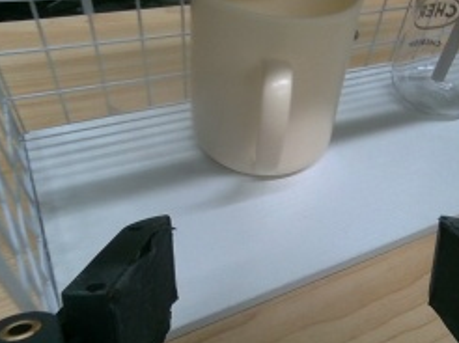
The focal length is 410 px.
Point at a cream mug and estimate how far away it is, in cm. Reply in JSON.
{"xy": [273, 41], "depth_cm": 17.1}
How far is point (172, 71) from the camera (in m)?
0.319
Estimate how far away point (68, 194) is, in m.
0.212
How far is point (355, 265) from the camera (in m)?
0.221
